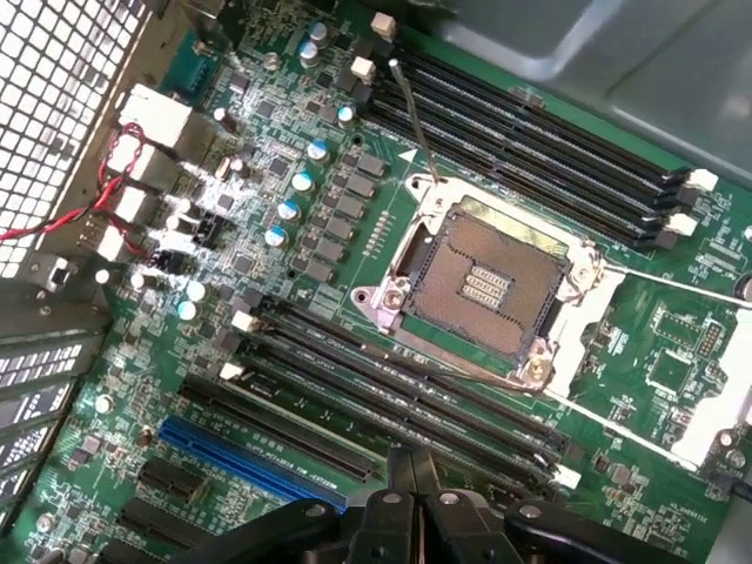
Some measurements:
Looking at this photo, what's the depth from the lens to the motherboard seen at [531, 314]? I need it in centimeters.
20.5cm or so.
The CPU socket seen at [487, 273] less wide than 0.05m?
no
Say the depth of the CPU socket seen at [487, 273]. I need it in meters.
The camera is 0.206m from the CPU socket seen at [487, 273].
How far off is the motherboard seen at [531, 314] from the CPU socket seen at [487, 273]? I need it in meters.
Approximately 0.027m.
